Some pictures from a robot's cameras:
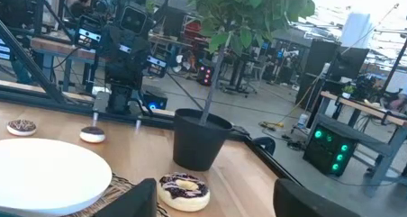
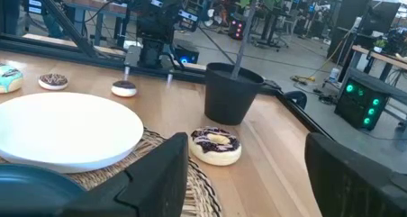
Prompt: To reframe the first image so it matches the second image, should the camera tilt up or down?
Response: down

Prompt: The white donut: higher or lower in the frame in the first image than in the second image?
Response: lower

